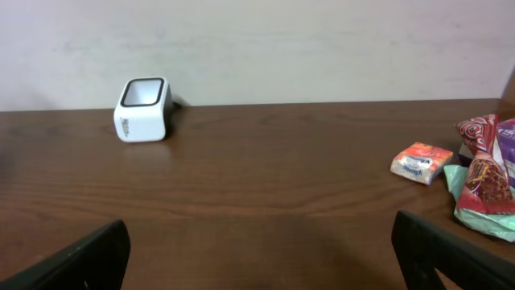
[request] For the teal packet, what's the left/right correction for the gripper? (in centimetres) Leave out the unit. Use signs: + is right.
[reply] +24.8
[request] Please say whether the white barcode scanner lies to the right of the robot's hand. Write 1 for yes and 0 for no.
[reply] 0
[request] How far in front of the end effector tip, along its axis, is the teal packet? (in centimetres) Leave out the unit.
[reply] 14.0
